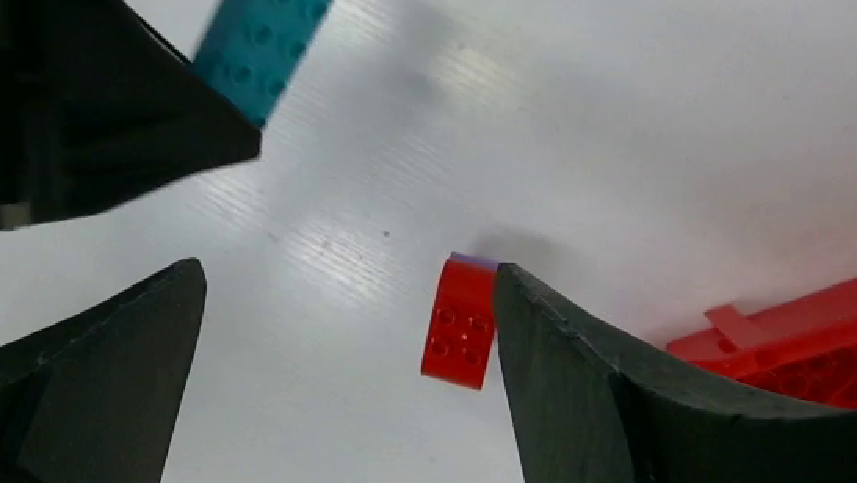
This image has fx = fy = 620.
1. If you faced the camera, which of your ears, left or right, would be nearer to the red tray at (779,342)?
left
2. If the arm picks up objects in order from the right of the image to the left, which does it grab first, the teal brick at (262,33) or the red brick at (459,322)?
the red brick
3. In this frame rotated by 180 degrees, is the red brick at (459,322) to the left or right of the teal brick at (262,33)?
left
